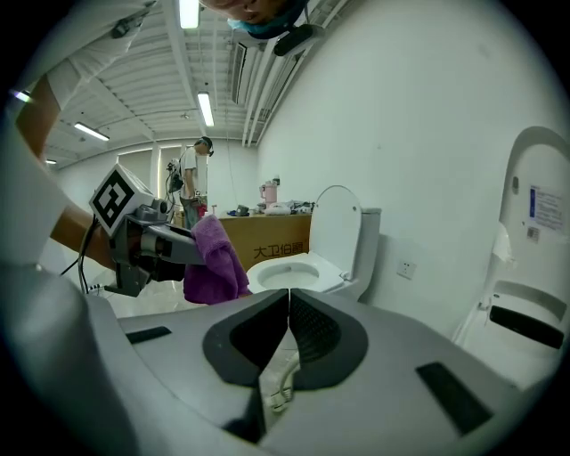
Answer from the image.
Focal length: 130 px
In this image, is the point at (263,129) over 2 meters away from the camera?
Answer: Yes.
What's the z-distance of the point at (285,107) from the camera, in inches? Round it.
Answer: Its depth is about 70 inches.
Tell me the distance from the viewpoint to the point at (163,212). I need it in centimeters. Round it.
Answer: 16 centimeters from the camera.
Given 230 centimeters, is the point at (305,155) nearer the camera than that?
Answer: Yes.
